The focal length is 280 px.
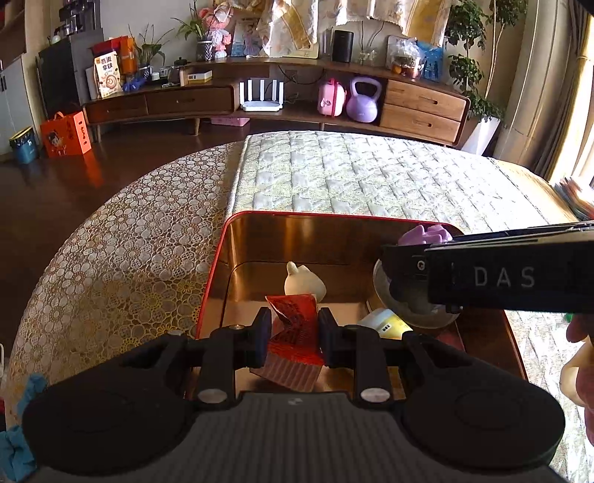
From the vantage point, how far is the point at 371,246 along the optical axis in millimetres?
211

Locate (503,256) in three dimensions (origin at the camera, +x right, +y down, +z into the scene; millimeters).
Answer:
(63, 3, 66)

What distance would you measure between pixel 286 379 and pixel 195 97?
1660 mm

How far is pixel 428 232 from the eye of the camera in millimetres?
165

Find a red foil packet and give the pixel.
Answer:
(293, 315)

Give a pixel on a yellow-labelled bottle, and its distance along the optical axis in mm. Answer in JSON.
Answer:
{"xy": [386, 323], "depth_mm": 143}

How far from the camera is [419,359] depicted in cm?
7.1

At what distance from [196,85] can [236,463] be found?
67.35 inches

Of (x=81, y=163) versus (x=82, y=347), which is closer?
(x=82, y=347)

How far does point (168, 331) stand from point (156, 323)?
1.3cm

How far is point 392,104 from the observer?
4.339ft

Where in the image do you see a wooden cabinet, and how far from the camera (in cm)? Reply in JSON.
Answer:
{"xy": [297, 96], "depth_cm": 162.0}

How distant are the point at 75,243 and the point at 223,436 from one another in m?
0.316

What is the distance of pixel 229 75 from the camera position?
1.399m

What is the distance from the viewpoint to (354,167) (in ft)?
1.217

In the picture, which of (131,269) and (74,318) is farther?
(131,269)

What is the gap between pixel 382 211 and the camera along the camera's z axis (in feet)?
1.002

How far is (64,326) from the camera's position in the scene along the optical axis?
17.8cm

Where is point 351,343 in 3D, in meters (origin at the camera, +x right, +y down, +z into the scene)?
(0.021, 0.035, 0.097)

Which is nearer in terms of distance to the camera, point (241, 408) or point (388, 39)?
point (241, 408)

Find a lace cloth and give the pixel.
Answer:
(111,260)

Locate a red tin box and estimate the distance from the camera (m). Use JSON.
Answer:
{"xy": [223, 242], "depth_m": 0.172}
